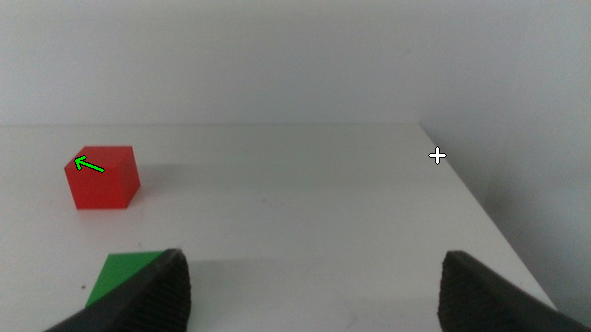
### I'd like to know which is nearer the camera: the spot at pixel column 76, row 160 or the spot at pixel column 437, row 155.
spot at pixel column 76, row 160

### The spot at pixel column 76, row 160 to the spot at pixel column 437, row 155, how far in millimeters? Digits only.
443

